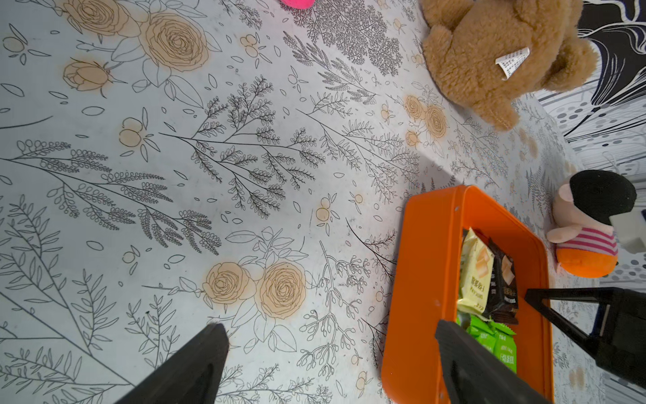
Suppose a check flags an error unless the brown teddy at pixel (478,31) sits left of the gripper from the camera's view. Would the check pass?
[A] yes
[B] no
[B]
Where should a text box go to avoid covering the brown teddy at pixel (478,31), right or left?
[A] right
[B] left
[B]
